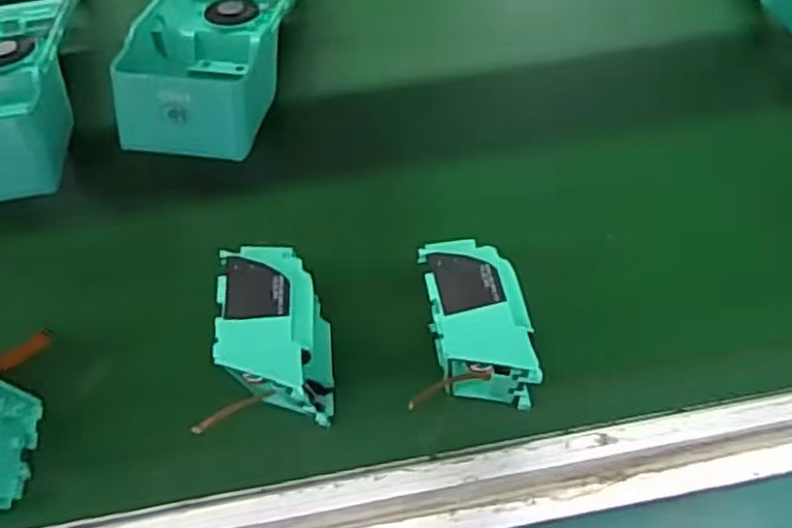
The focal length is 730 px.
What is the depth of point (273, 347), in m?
0.335
